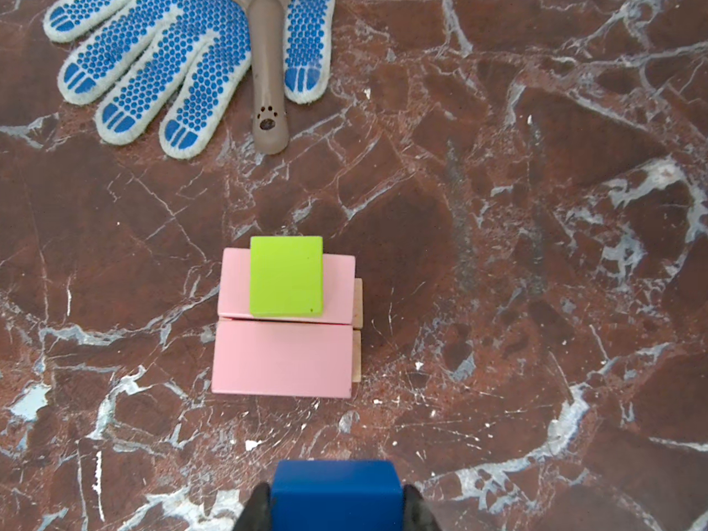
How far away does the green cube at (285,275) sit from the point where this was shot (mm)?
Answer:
153 millimetres
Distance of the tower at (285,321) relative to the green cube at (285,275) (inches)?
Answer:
0.9 inches
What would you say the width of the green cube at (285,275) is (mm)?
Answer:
29 millimetres
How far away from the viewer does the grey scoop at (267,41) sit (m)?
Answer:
0.225 metres
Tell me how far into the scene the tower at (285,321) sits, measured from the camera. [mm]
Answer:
166 millimetres
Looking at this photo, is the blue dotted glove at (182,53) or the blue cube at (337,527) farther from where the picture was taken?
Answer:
The blue dotted glove
